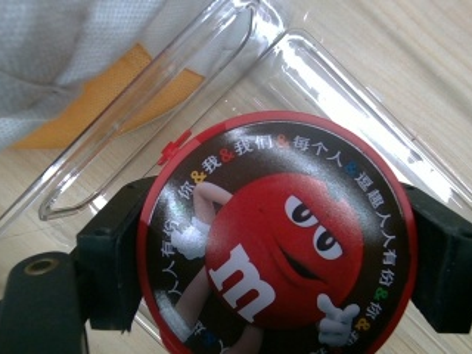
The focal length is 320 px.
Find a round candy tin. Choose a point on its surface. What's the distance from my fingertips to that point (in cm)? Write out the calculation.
Where the fingertips would meet: pixel (262, 195), depth ≈ 11.2 cm
Round candy tin: pixel (276, 230), depth ≈ 6.6 cm
Forward = object depth − fingertip depth = 6.6 − 11.2 = -4.6 cm
Right of the fingertips ≈ -0.1 cm
Down from the fingertips ≈ 0.5 cm
Straight-line distance = √(forward² + right² + down²) = √((-4.6)² + (-0.1)² + 0.5²) = 4.6 cm
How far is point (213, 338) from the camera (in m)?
0.069
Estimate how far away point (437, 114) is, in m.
0.155
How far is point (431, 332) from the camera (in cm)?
15.4
